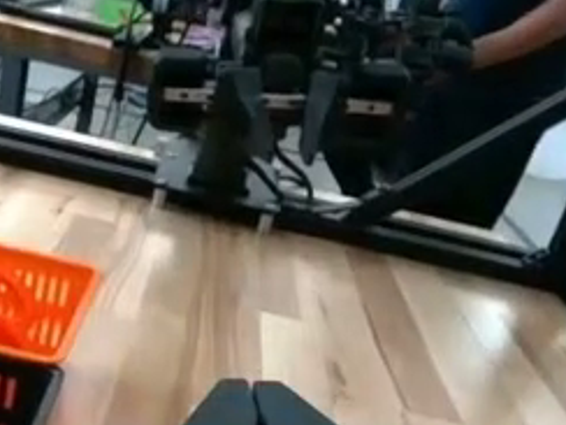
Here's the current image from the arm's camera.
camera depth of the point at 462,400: 53cm.
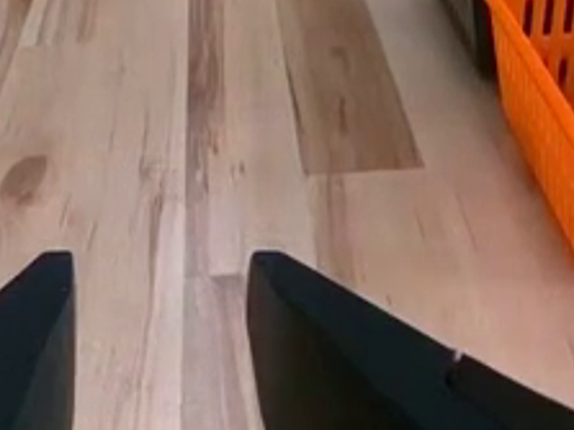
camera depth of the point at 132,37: 41cm.
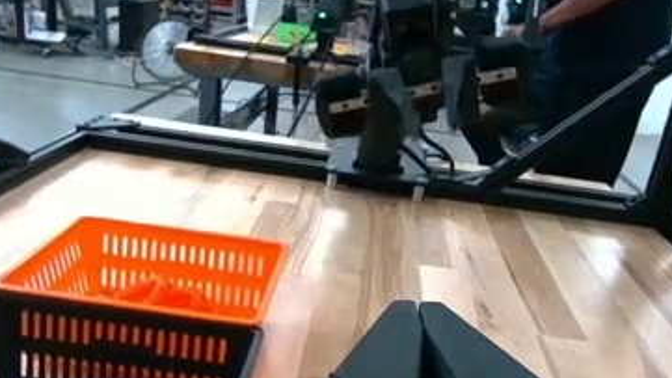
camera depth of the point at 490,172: 77cm.
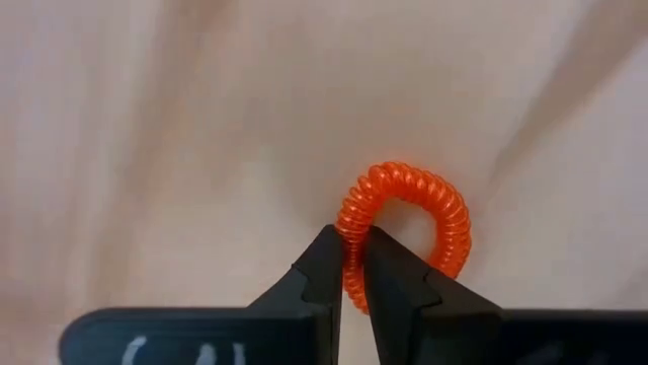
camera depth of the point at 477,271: 13cm.
